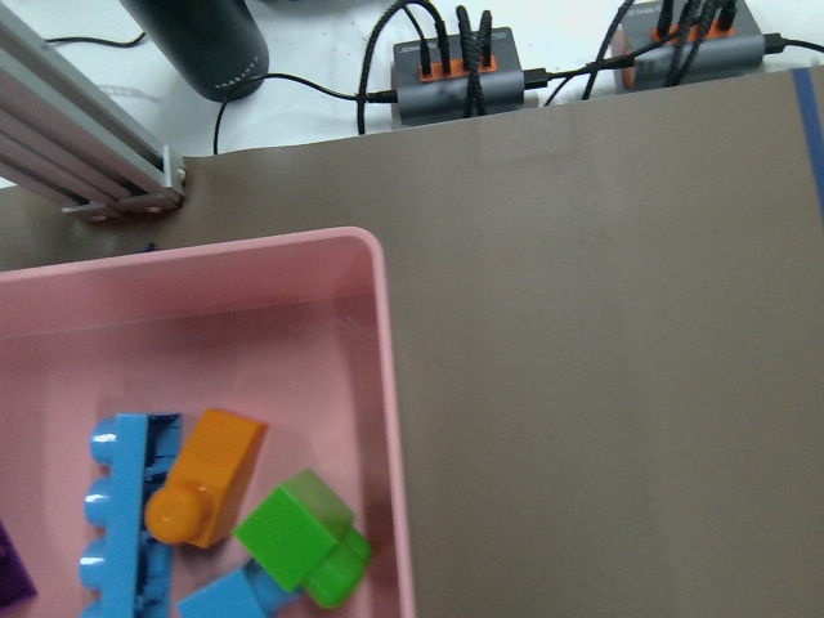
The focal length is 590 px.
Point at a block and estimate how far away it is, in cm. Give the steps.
Position in the image: (196, 507)
Edges: (181, 542), (226, 412)
Size in the image = √((226 - 181)² + (542 - 412)²) = 138 px
Physical size ≈ 6.9 cm
Depth = focal length · physical size / size in the image = 590 · 6.9 / 138 = 29.5 cm
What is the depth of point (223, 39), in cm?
41.5
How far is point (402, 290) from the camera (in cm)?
34.1
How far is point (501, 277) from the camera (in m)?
0.338
